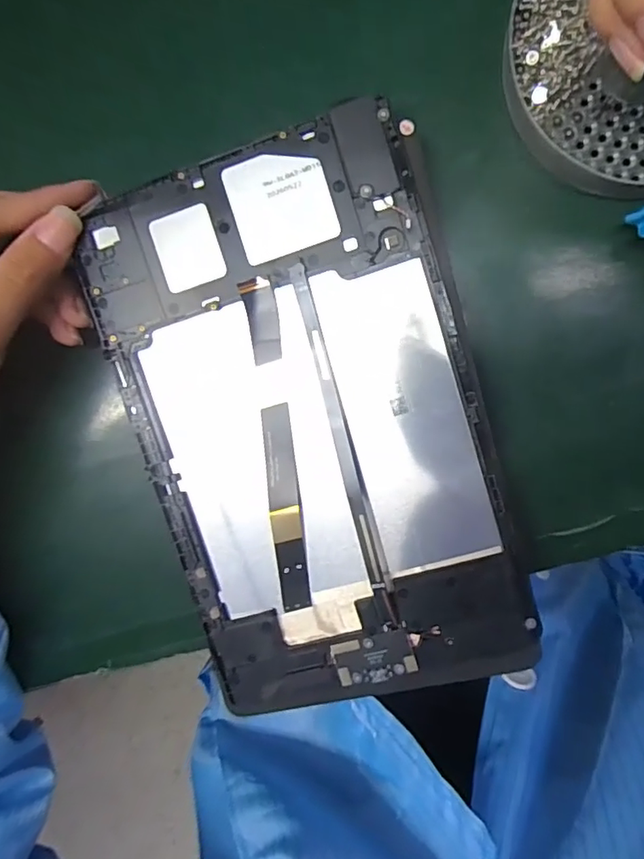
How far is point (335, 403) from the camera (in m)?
0.225
